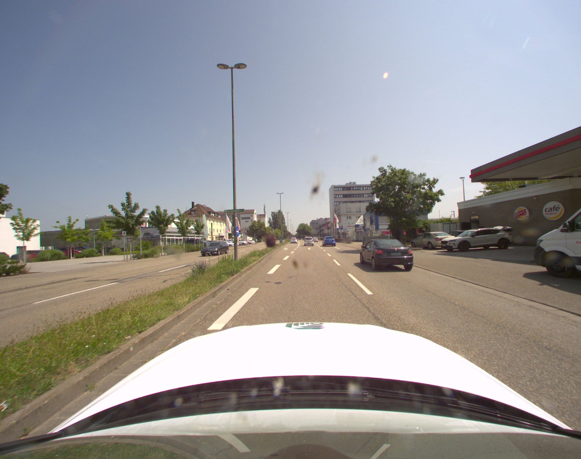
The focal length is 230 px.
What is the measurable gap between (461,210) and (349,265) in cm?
1999

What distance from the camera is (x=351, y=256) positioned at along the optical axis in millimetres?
18006

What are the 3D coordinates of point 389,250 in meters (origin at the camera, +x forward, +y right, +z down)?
(9.06, 3.97, 0.85)

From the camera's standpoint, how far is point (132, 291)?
796 centimetres

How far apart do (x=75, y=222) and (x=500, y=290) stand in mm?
42767

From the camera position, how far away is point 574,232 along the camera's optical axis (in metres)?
6.11

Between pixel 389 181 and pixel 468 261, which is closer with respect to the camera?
pixel 468 261

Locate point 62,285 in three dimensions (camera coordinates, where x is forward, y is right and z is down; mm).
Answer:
(10757, -10050, 2461)

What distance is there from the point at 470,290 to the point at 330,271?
5300mm

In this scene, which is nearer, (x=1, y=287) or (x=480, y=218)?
(x=1, y=287)

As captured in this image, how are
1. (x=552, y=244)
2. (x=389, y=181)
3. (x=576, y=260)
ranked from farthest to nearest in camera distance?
(x=389, y=181) → (x=552, y=244) → (x=576, y=260)

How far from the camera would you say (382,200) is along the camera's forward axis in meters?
20.9

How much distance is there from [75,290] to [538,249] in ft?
52.8

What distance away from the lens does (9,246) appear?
40825 mm

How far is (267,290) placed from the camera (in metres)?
7.04

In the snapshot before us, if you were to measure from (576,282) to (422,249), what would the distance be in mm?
13994

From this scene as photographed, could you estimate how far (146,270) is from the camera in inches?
600

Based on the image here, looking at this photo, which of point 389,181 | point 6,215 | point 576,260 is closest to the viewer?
point 576,260

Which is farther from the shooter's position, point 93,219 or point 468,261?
point 93,219

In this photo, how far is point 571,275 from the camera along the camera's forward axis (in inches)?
259

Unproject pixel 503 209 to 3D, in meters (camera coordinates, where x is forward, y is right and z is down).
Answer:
(19.32, 18.57, -1.75)

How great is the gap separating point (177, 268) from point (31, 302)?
7.41 meters

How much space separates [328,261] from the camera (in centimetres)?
1477
